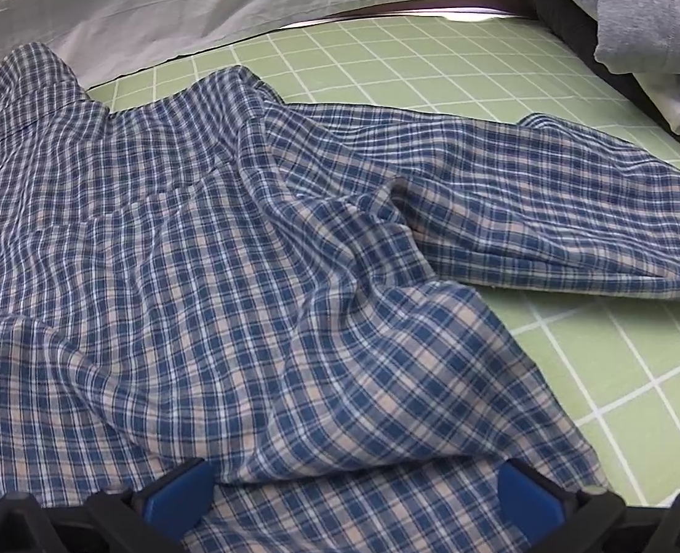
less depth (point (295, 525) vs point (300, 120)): Point (295, 525).
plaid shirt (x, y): (178, 270)
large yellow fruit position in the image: Can't see any large yellow fruit.
